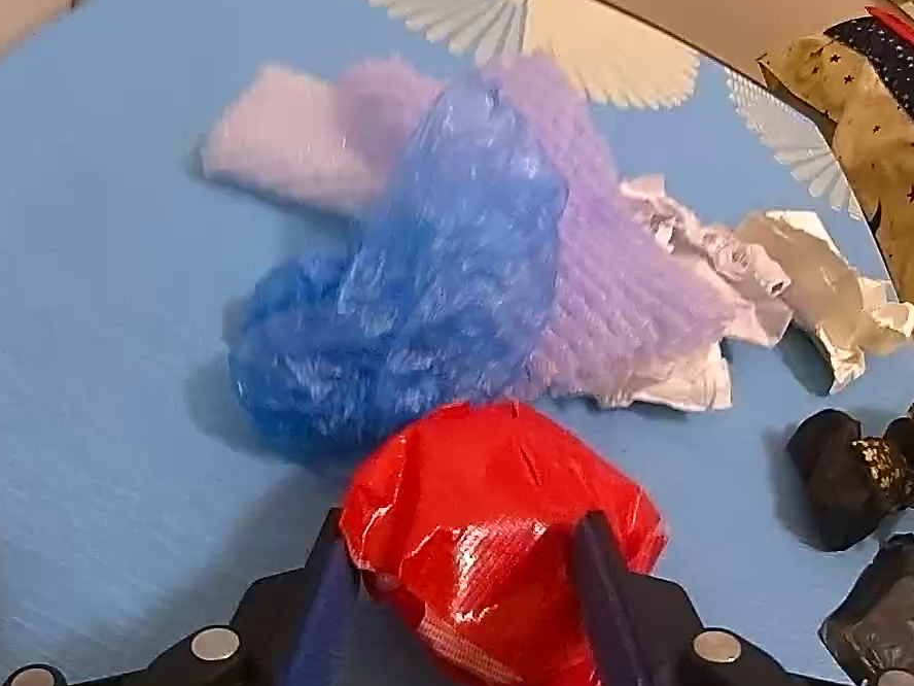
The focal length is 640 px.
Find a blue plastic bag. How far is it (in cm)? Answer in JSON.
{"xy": [437, 305], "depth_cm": 14.4}
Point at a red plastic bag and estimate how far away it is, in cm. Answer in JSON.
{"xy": [460, 514], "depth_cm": 11.6}
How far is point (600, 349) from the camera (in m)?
0.168
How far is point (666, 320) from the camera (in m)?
0.179
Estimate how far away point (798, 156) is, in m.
0.384
